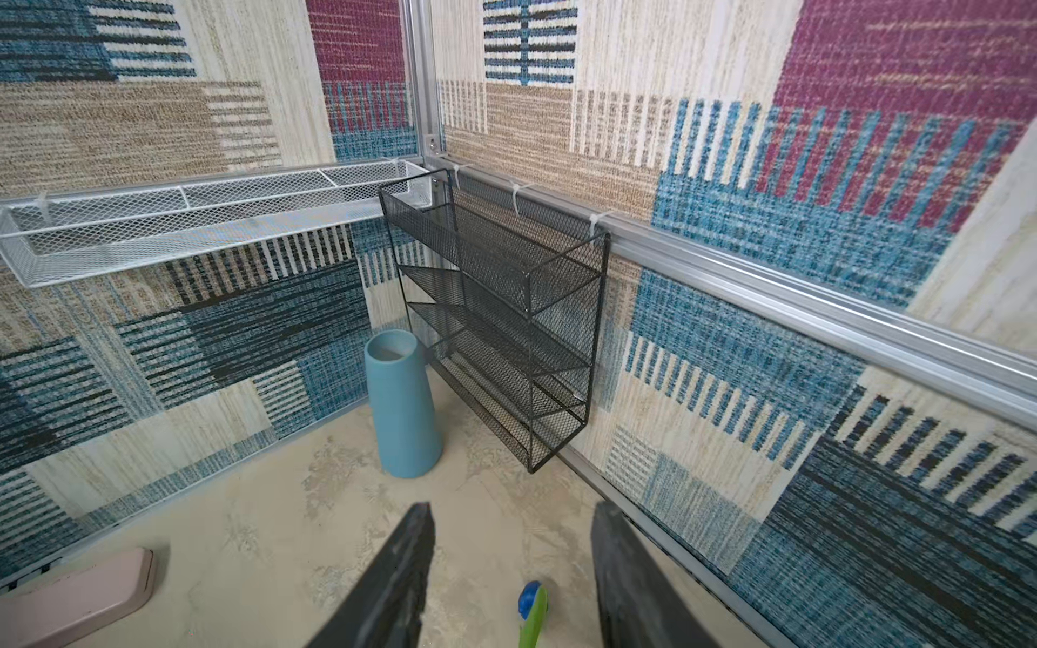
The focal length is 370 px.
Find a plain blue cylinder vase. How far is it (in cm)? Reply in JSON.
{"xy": [397, 381], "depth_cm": 48.1}
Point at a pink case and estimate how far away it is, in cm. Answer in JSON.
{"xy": [99, 590], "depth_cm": 42.4}
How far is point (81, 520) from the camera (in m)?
0.531
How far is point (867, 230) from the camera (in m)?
0.272
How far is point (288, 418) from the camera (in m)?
0.686
